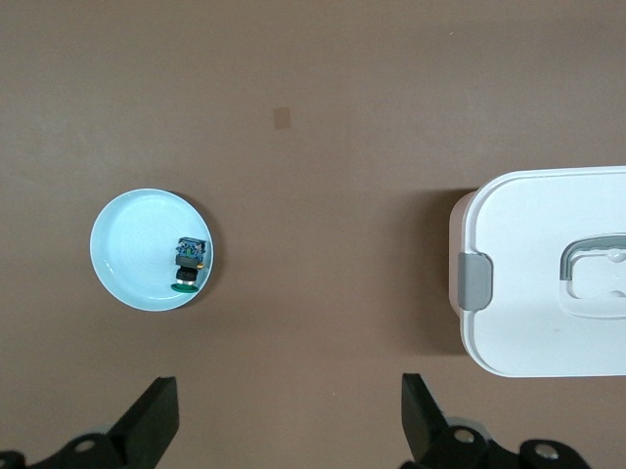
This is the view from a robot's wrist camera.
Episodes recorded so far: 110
Is the distance from the camera to the spot at pixel (x=154, y=26) greater than the distance to the box at (x=548, y=264)? (Y/N) Answer: Y
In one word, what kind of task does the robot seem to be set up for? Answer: Sorting
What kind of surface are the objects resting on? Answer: A plain brown surface
Which one is deeper in the image, the spot at pixel (x=68, y=252) or the spot at pixel (x=579, y=233)? Answer in a sentence. Answer: Checking the spot at pixel (x=579, y=233) against the spot at pixel (x=68, y=252), the farther from the camera turns out to be the spot at pixel (x=68, y=252).
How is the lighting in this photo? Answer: Fairly even, with soft shadows
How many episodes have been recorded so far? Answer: 110 episodes
